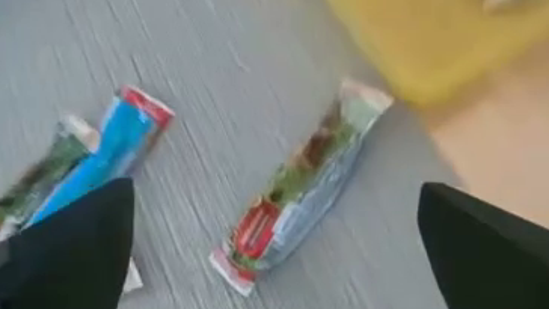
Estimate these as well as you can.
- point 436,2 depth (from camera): 288 mm.
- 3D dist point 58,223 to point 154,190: 224 mm.
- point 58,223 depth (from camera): 77 mm.
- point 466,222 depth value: 89 mm.
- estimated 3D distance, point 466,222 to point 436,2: 232 mm.
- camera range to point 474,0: 284 mm.
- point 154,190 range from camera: 297 mm.
